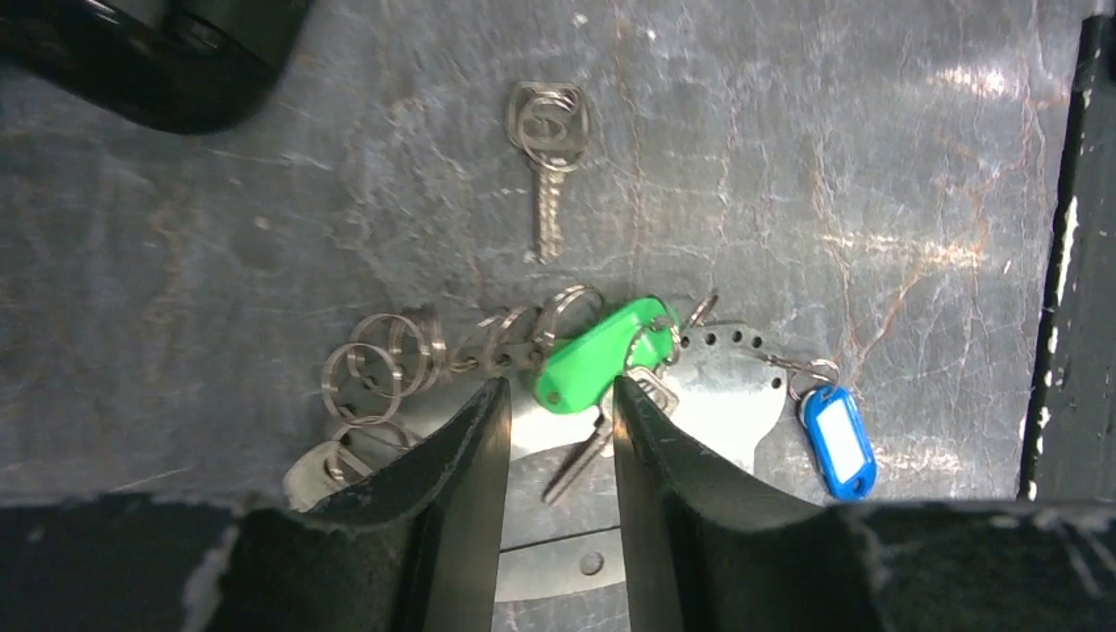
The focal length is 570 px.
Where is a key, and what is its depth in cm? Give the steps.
Pixel: (548, 105)
Edges: (548, 83), (548, 261)
Size in pixels = 261 - 83 = 178 px
Real size ~ 5.2 cm
Depth = focal length * real size / size in pixels = 570 * 5.2 / 178 = 16.7 cm
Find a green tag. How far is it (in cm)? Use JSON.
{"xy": [587, 362], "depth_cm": 16.9}
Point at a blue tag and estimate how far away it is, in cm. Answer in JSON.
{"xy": [831, 414], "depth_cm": 20.5}
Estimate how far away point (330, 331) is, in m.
0.157
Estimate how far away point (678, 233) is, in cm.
18.7
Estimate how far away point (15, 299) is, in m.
0.135
